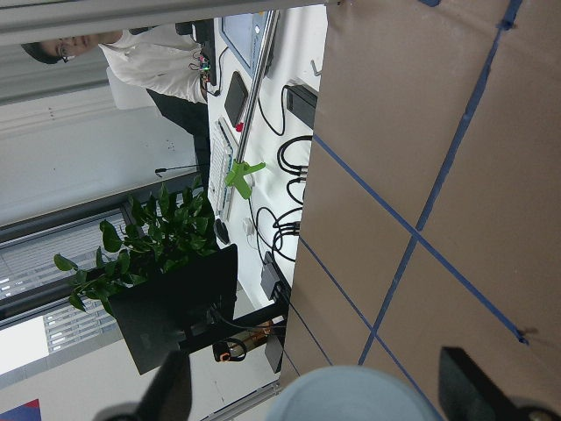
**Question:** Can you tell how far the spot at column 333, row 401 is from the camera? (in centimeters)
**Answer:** ~12.9 cm.

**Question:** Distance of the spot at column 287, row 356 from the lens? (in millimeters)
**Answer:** ~1146 mm.

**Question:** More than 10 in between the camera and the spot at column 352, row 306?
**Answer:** Yep.

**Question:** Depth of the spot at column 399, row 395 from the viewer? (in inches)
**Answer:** ~5.1 in.

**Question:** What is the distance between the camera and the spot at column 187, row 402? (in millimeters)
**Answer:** ~139 mm.

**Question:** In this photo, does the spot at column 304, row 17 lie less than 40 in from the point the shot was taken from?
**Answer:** Yep.

